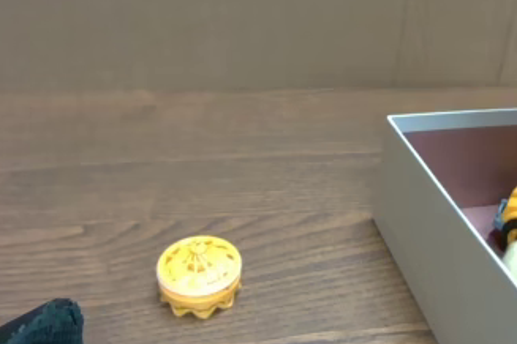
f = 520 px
<question>To grasp the yellow round toy, what opening width is needed, in cm? No need to be exact. Use a full sentence.</question>
<answer>The yellow round toy is approximately 5 cm in width.</answer>
